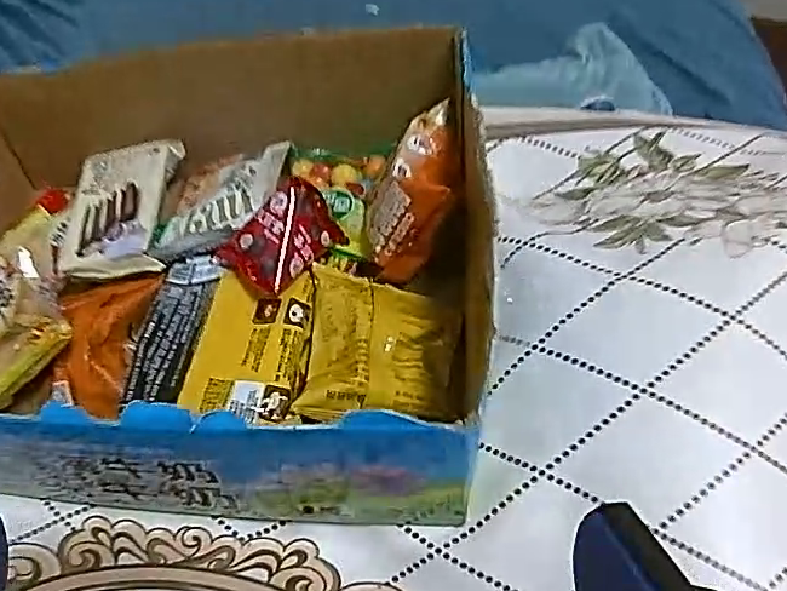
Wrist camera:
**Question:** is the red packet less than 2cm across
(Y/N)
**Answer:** N

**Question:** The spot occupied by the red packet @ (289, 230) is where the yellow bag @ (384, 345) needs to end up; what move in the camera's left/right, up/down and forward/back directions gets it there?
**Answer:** Left: 4.9cm, up: 6.3cm, forward: 3.4cm

